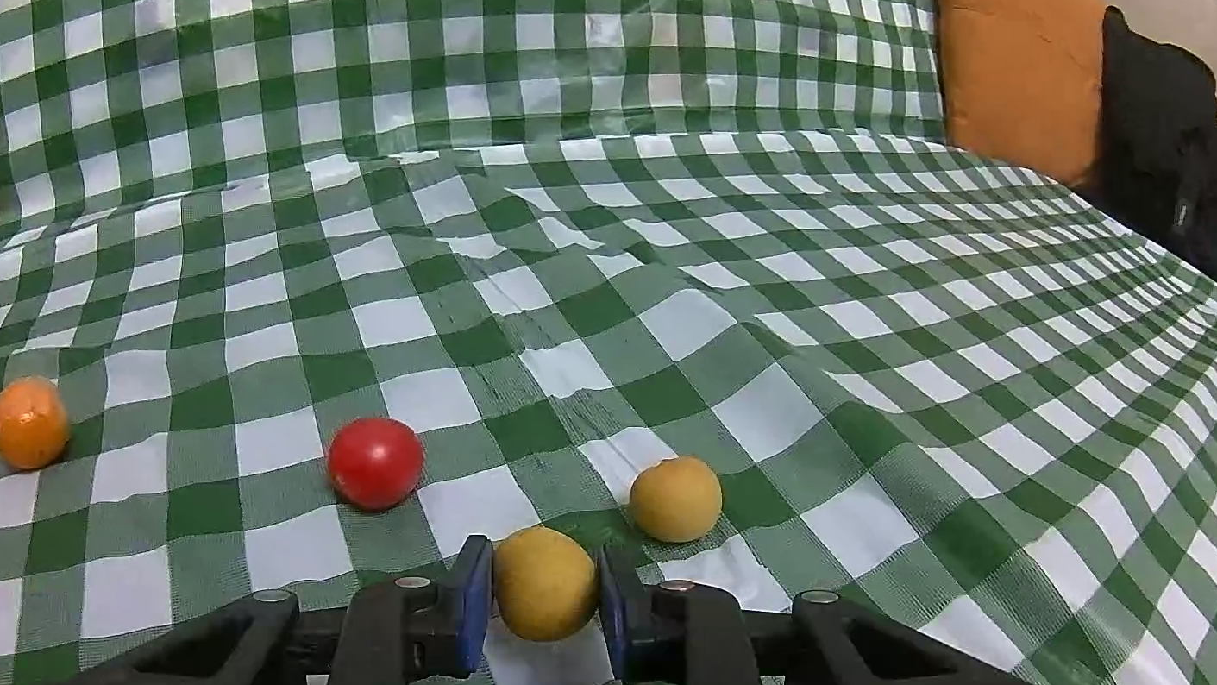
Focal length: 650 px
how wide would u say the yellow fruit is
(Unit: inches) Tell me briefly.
The real-world width of the yellow fruit is close to 1 inch.
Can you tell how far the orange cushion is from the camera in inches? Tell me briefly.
The orange cushion lies at roughly 23 inches from the camera.
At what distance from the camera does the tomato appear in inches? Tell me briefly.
In camera coordinates, the tomato has a depth of 8 inches.
